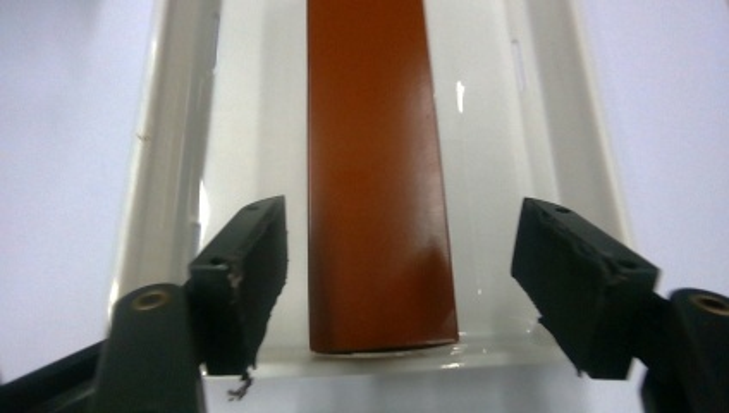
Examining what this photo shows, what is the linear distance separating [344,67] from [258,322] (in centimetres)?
10.0

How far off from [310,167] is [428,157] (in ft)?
0.14

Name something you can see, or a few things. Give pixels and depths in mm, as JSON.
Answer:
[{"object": "Oreo box", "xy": [379, 171], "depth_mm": 131}, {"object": "tray", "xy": [171, 128], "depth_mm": 160}]

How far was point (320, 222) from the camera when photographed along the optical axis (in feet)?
0.41

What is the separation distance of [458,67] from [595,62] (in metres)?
0.09

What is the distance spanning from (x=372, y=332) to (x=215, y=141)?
0.12 metres

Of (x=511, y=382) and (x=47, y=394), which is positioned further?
(x=511, y=382)

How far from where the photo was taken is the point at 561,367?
0.18 meters

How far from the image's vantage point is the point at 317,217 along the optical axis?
0.12 meters

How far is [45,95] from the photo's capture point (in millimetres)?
179

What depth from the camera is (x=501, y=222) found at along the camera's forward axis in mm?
193

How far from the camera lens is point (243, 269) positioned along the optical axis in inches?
2.72

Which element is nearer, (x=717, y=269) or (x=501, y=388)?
(x=501, y=388)

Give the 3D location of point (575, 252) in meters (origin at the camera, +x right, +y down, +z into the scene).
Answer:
(0.043, 0.009, 0.075)

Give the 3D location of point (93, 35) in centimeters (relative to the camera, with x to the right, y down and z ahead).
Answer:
(-13.9, -8.8, 19.0)

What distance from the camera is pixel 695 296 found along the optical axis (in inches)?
2.55

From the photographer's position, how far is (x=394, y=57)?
14.4 centimetres

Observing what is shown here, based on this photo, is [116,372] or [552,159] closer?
[116,372]
